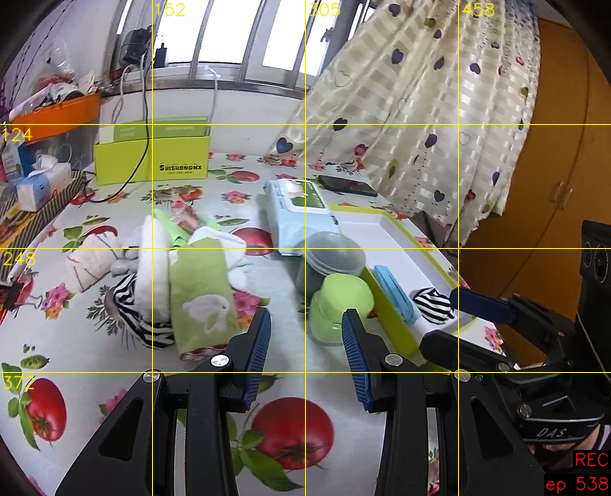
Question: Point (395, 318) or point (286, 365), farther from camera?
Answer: Point (395, 318) is the farther one.

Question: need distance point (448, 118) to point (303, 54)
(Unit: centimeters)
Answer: Close to 55.2 cm.

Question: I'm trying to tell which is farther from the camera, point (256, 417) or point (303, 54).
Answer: Point (303, 54) is further away.

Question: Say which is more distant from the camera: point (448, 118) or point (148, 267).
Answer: Point (448, 118) is farther.

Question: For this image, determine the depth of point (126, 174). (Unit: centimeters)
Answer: That's 37.4 cm.

